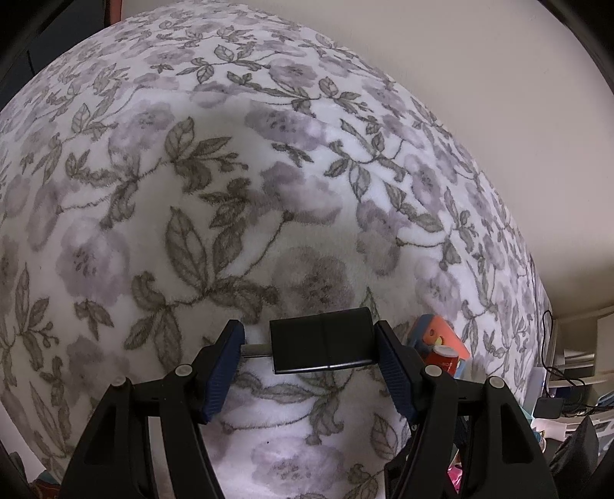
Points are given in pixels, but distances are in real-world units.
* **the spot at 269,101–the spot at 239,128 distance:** 54 mm
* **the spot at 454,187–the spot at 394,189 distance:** 125 mm
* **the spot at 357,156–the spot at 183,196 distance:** 154 mm
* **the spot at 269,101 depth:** 189 mm
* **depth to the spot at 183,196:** 142 mm
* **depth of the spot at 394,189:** 204 mm
